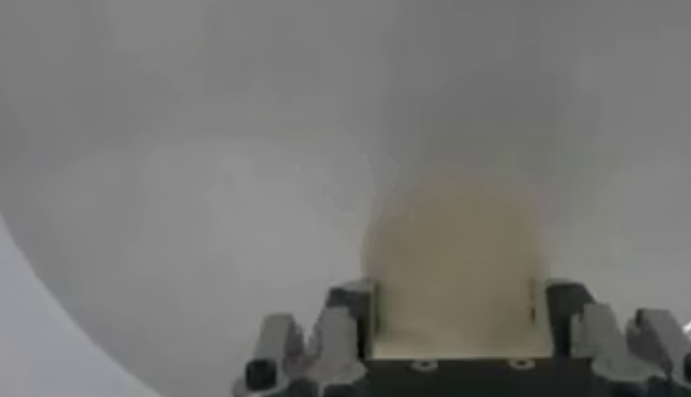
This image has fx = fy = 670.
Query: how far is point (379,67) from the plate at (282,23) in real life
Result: 3.8 centimetres
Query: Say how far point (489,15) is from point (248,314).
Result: 14.2 centimetres
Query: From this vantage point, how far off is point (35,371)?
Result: 26.7 centimetres
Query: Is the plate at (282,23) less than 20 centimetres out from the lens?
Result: no
